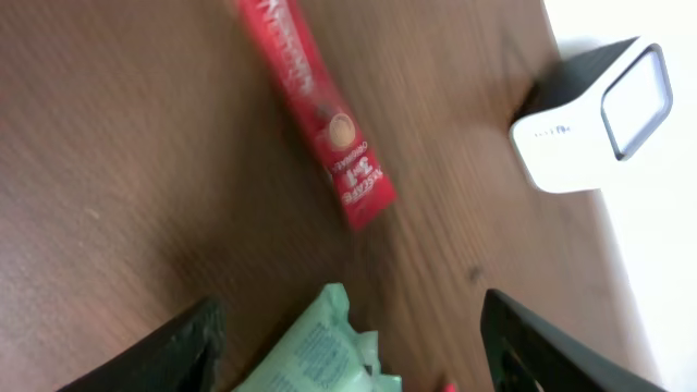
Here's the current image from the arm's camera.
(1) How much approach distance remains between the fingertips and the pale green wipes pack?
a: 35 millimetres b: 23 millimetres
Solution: a
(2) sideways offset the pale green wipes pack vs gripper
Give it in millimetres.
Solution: Left 10 millimetres.
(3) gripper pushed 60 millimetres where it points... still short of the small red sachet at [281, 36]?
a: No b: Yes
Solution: b
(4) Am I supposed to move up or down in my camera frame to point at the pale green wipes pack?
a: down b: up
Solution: a
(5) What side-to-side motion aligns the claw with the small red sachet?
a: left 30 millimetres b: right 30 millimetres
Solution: a
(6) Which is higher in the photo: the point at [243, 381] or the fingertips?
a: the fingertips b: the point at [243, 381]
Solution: a
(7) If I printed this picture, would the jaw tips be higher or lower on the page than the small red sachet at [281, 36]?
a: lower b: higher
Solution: a
